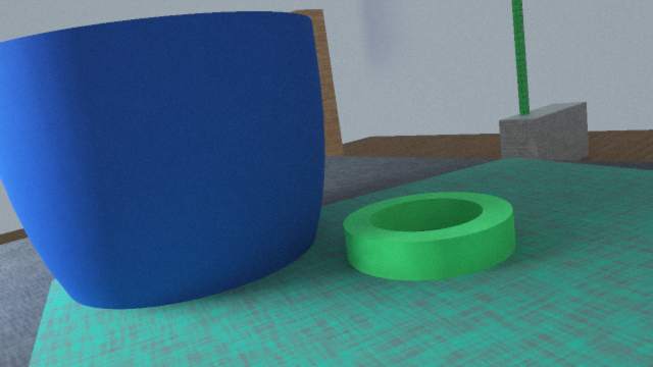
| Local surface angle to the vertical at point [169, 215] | 10 deg |
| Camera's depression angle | 11 deg |
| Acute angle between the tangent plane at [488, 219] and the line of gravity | 90 deg |
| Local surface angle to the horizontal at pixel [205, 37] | 90 deg |
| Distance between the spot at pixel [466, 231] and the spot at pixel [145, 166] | 18.6 centimeters |
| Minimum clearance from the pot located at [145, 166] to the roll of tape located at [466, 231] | 2.5 centimeters |
